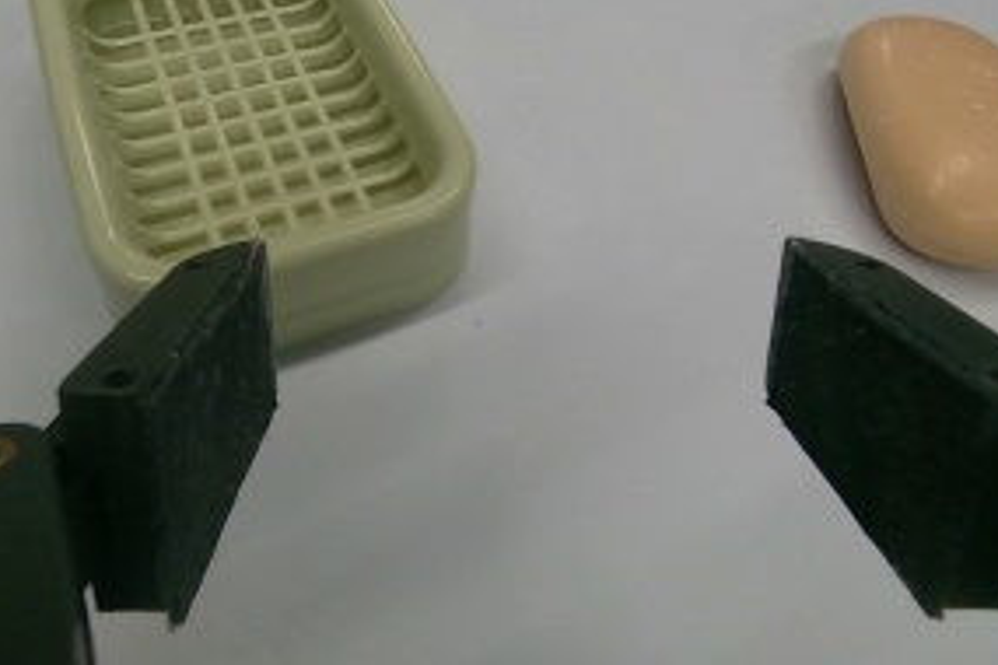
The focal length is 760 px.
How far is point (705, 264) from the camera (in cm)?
20.1
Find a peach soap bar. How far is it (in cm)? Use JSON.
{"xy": [961, 141], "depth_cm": 20.3}
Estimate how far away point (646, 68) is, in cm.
24.4
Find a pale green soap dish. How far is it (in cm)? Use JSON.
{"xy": [246, 124], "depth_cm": 19.1}
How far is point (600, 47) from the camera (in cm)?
24.8
